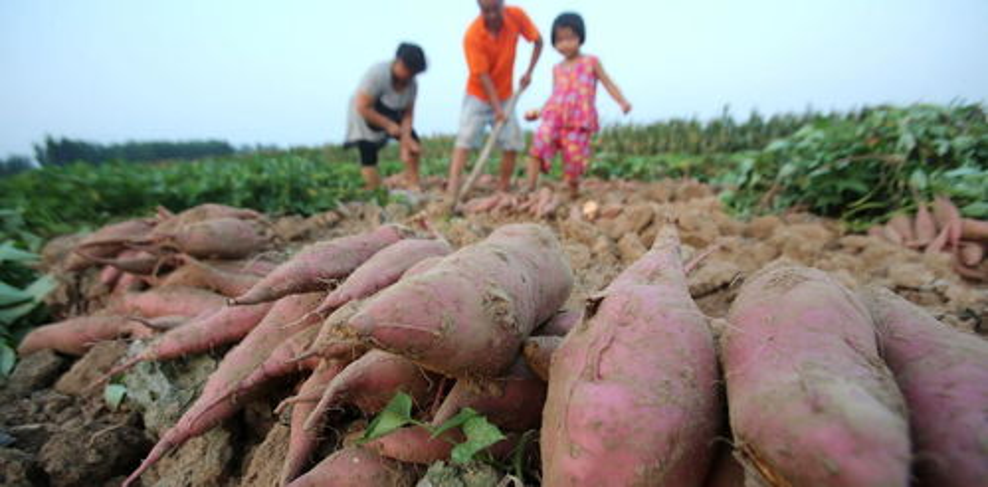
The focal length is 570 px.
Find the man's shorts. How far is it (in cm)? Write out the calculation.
Pixel: (482, 121)
Opposite edges: (460, 115), (523, 141)
Size in pixels = √((523 - 460)² + (141 - 115)²) = 68 px
Actual size ≈ 42.6 cm
Depth = focal length · actual size / size in pixels = 570 · 42.6 / 68 = 357.1 cm
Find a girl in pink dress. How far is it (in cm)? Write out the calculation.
Pixel: (569, 105)
Opposite edges: (571, 194), (581, 18)
Size in pixels = √((581 - 571)² + (194 - 18)²) = 176 px
Actual size ≈ 101.3 cm
Depth = focal length · actual size / size in pixels = 570 · 101.3 / 176 = 328.1 cm
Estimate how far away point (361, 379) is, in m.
1.184
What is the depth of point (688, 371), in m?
1.032
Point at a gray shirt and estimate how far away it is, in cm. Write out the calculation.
Pixel: (383, 96)
Opposite edges: (351, 141), (391, 62)
Size in pixels = √((391 - 351)² + (141 - 62)²) = 89 px
Actual size ≈ 56.0 cm
Depth = focal length · actual size / size in pixels = 570 · 56.0 / 89 = 358.7 cm
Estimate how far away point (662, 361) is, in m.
1.034
